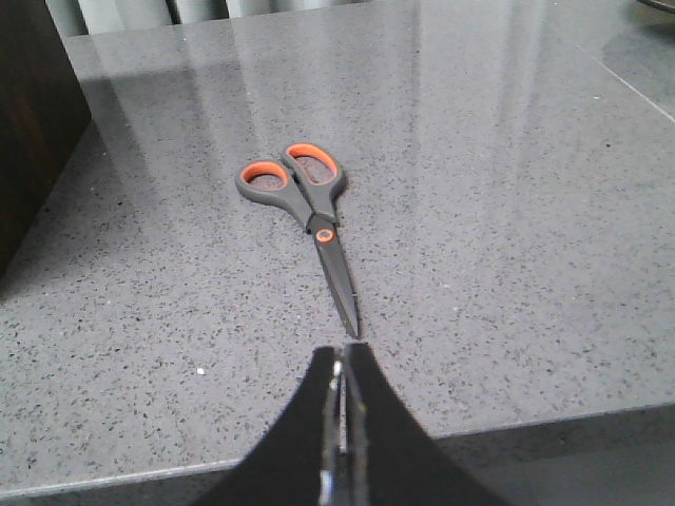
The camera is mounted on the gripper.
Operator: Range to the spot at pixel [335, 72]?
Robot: 21.5in
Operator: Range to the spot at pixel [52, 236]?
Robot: 14.3in
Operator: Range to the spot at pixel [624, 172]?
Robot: 14.7in
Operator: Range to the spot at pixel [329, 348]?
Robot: 4.2in
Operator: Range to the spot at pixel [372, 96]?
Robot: 19.5in
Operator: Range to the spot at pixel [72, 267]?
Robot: 13.3in
